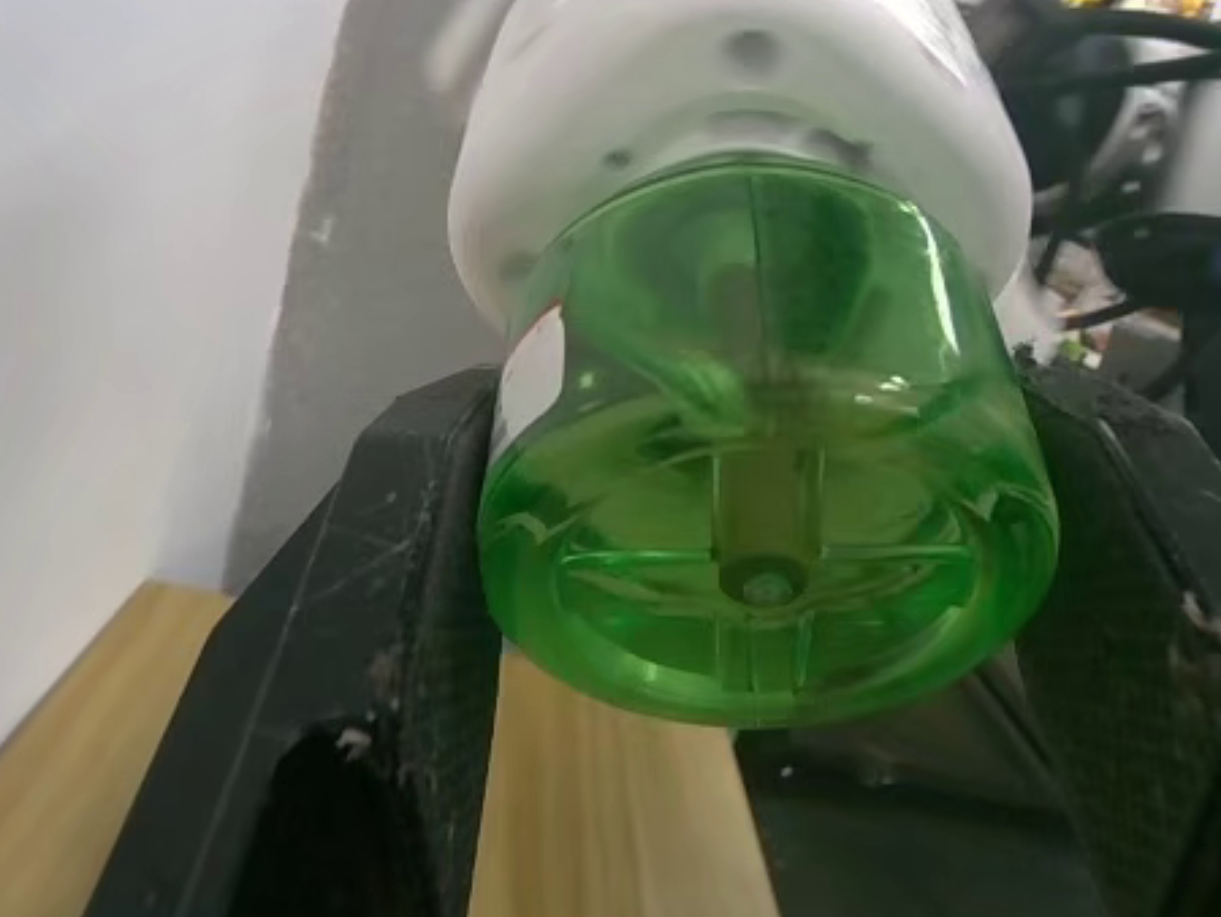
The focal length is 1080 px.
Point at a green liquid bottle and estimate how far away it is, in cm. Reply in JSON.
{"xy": [769, 503], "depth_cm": 7.2}
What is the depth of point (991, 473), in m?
0.07
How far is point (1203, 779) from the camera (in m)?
0.06
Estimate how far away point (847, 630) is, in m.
0.08
